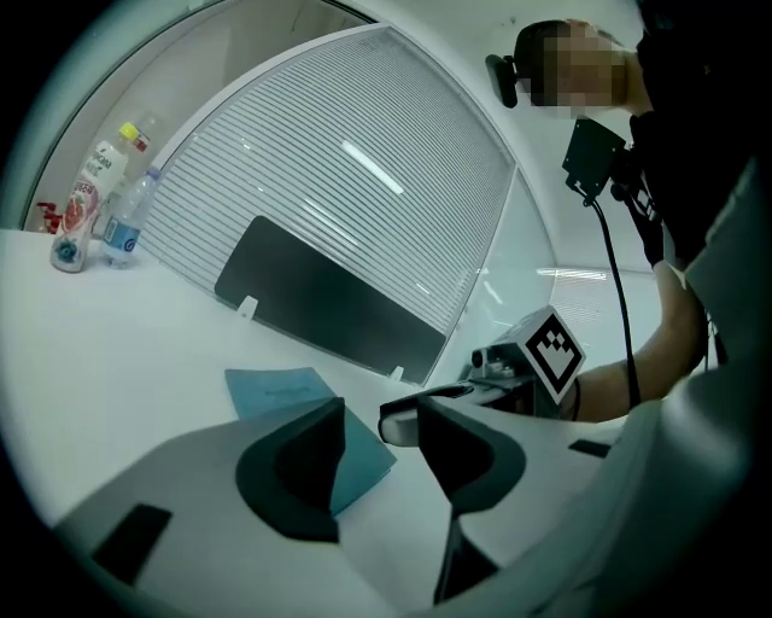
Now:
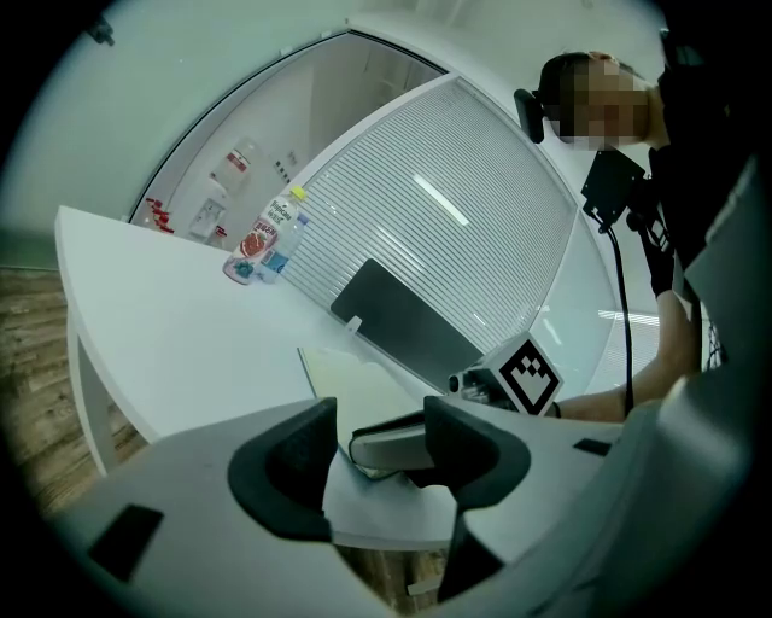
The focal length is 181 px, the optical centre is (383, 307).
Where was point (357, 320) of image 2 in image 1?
[252, 301]
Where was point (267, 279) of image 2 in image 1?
[119, 264]
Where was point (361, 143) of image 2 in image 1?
[258, 87]
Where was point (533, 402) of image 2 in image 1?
on the gripper
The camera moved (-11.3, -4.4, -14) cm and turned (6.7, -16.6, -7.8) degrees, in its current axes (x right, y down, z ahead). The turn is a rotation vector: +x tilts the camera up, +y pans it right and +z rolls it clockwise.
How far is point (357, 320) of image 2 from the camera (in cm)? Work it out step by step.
In image 1: (252, 301)
Lens distortion: too large to triangulate
Estimated depth ≈ 61.6 cm
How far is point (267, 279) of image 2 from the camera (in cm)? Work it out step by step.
In image 1: (119, 264)
Lens distortion: too large to triangulate
Estimated depth ≈ 40.4 cm
